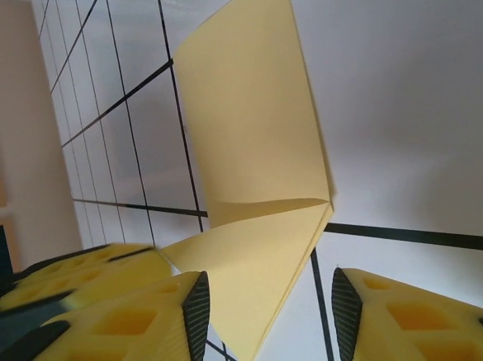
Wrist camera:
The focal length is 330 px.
Are my finger tips less than 6 cm off from the sheet at [257, 130]? no
